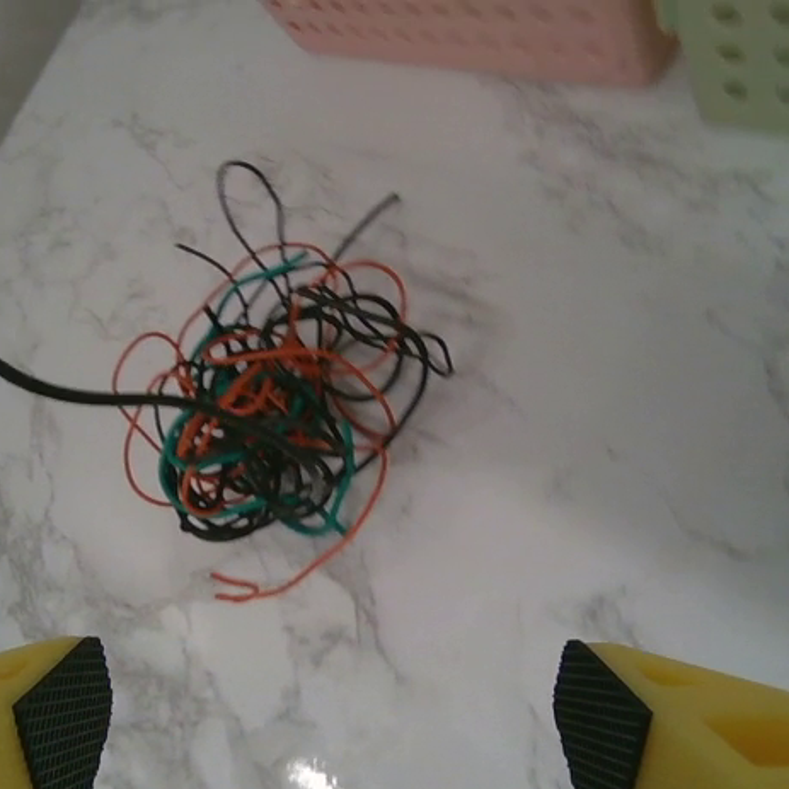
- If the camera wanted to lean toward the green basket at pixel (x=784, y=67), which way would it lean, left or right?
= right
- Measured horizontally, which side edge of the photo is a shorter distance from the green basket at pixel (x=784, y=67): right or left?
= right
